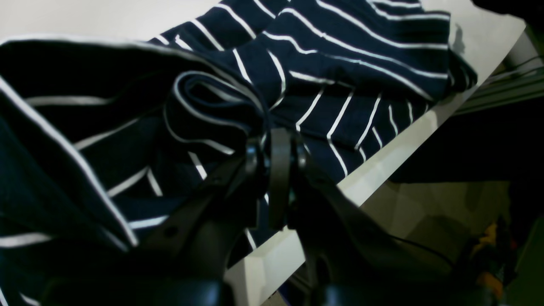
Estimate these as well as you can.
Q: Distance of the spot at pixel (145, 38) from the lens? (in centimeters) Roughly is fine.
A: 16cm from the camera.
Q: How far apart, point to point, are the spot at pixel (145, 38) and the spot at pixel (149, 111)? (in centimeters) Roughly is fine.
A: About 5cm apart.
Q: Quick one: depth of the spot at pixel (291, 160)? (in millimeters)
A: Around 96mm.
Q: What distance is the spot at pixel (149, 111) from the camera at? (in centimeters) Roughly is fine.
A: Roughly 15cm.
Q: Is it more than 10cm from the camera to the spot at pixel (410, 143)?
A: Yes
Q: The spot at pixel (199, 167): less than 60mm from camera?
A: No
